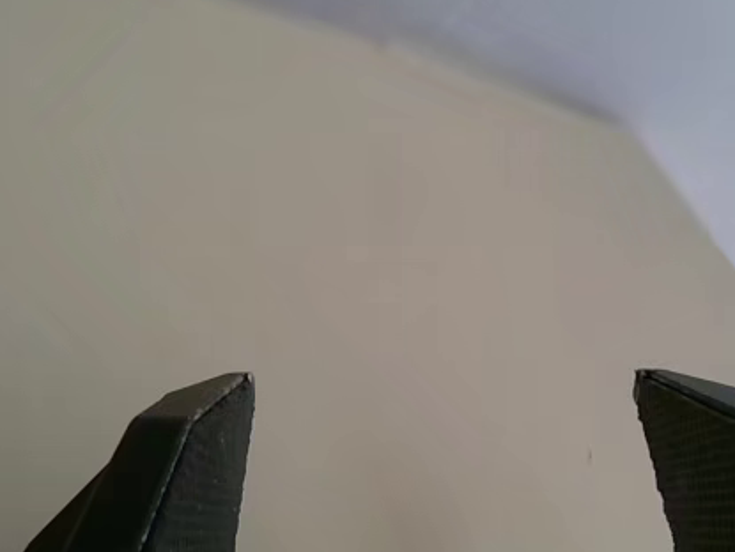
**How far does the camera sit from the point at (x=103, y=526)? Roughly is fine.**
about 6 cm

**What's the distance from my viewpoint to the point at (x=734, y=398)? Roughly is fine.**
about 8 cm

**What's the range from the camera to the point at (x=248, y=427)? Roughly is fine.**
about 10 cm

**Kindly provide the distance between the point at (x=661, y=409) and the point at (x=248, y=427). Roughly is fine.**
about 6 cm

